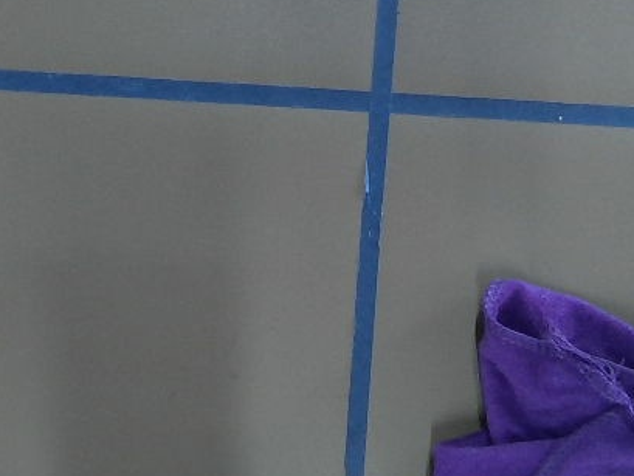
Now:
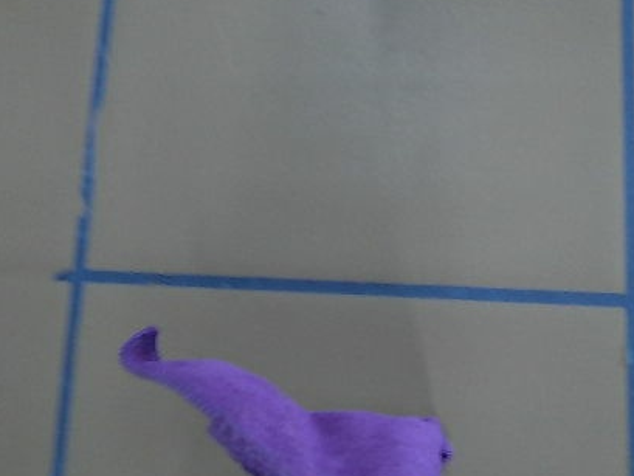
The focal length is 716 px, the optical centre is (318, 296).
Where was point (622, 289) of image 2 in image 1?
[368, 85]
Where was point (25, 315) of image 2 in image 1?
out of view
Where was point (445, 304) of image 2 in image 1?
[117, 105]
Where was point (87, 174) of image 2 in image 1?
out of view
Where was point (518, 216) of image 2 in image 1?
out of view
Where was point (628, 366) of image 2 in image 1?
[368, 197]
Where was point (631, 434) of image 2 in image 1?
[366, 291]
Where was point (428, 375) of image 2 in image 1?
[91, 208]
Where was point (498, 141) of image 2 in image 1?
out of view
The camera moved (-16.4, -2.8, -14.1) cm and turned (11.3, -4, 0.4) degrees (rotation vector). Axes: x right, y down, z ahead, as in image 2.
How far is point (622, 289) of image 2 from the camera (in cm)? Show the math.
Same point in image 1: (368, 85)
Lens distortion: small
With the camera's turn undone = (368, 85) rotated by (-11.3, 4, -0.4) degrees = (415, 230)
Disparity in x = 415 - 622 = -207 px
Pixels from centre = 415 - 318 = 97 px
Depth = (focal length × move right - pixels from centre × move ahead) / disparity = (716 × (-16.4) - 97 × (-14.1)) / (-207) = (-11742.4 - (-1367.7)) / (-207) = -10374.7 / (-207) = 50.1 cm
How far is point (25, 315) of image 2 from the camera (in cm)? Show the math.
Same point in image 1: out of view, so can't triangulate
Estimated depth ≈ 53.6 cm
